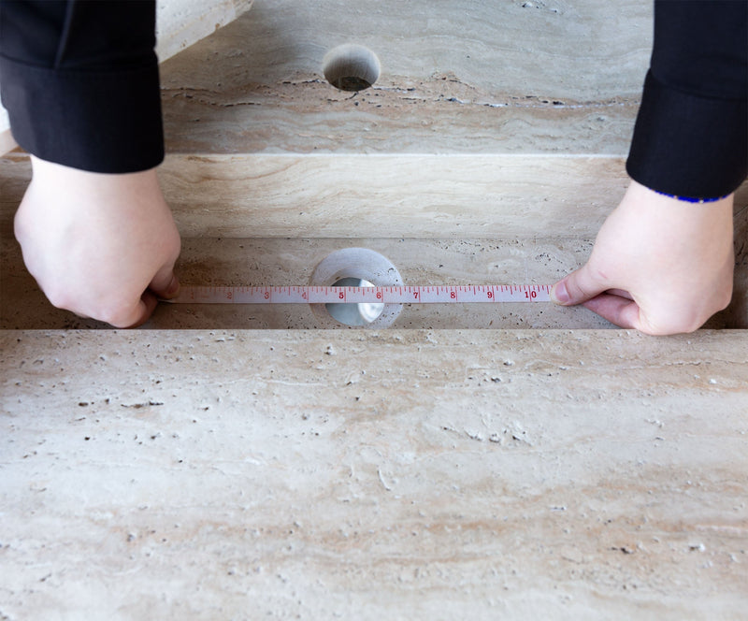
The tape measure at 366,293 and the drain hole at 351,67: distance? The distance is about 15.5 centimeters.
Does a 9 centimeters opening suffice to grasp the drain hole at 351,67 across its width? yes
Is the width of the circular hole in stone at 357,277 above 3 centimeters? yes
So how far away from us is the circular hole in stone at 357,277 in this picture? The circular hole in stone at 357,277 sits about 65.0 centimeters away.
